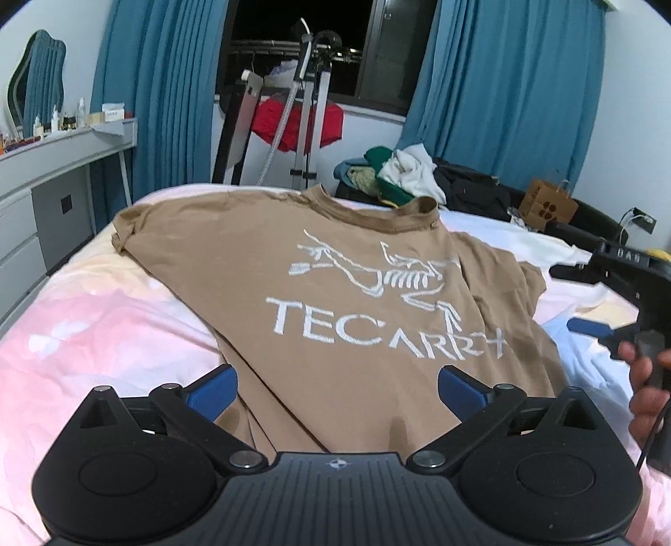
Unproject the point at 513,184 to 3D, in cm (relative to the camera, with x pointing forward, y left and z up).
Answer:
(165.9, -109.0, 68.8)

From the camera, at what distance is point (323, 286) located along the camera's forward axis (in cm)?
33.7

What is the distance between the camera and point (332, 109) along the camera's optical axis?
3.818 feet

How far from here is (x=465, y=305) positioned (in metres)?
0.363

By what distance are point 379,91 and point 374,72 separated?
126 mm

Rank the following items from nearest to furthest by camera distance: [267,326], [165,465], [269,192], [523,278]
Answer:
[165,465], [267,326], [523,278], [269,192]

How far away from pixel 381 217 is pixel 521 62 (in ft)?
5.716

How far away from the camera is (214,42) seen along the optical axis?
1.148 metres

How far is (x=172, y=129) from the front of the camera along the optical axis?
135.5 cm

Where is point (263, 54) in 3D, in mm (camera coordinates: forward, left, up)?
(1664, 532, 1663)

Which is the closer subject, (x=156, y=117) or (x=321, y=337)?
(x=321, y=337)

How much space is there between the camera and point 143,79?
45.74 inches

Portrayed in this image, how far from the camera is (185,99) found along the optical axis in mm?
1283

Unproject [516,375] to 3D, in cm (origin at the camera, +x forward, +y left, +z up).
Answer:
(26.2, -17.1, -7.9)

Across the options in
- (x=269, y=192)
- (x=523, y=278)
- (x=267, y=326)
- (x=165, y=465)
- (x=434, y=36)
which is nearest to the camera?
(x=165, y=465)

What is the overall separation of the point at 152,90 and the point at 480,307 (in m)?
1.841

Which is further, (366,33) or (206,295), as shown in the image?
(366,33)

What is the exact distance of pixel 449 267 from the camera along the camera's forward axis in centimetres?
42.4

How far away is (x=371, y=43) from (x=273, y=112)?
83.8cm

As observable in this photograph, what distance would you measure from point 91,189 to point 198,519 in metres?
2.067

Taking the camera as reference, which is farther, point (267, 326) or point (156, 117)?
point (156, 117)

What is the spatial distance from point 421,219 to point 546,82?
5.949ft

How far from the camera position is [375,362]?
0.256 meters
